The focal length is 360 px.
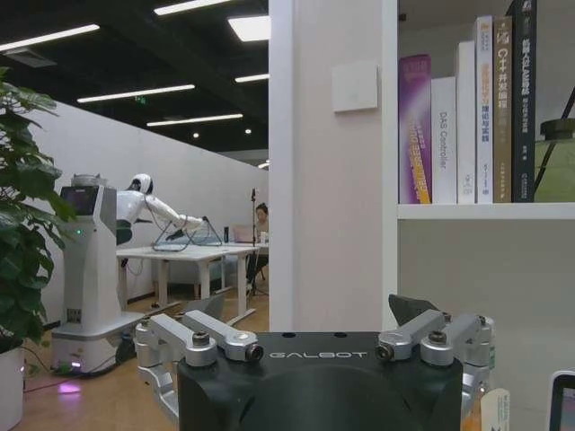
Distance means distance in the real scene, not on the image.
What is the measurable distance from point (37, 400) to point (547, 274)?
8.469 ft

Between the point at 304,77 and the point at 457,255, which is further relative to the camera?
the point at 304,77

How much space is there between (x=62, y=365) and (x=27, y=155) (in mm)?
1360

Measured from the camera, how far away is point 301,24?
718mm

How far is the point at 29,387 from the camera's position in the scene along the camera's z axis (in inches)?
86.42

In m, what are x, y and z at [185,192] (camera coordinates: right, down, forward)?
(-1.444, -0.383, 5.043)

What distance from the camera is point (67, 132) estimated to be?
356.1 centimetres

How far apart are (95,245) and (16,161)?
0.72 m

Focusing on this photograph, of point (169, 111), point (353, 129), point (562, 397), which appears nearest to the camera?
point (562, 397)

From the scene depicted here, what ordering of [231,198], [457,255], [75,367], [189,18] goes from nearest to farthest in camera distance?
[457,255] < [75,367] < [189,18] < [231,198]

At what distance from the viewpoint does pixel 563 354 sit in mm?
575

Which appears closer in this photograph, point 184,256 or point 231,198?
point 184,256

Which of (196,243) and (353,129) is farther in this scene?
(196,243)

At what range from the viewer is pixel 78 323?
231.0cm

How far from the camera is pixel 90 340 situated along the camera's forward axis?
2245mm

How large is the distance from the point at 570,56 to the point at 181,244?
351.0 cm

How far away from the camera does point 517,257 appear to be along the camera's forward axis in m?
0.59

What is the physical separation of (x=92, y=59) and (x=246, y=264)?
16.764 ft

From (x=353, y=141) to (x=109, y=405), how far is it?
208.5cm

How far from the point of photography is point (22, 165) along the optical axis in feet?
5.43

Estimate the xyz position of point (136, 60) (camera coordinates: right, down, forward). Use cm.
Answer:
(-267.6, -283.3, 625.6)

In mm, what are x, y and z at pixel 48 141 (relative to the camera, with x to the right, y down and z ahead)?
(-2292, -750, 3379)

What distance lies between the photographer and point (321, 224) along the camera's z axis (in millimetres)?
708
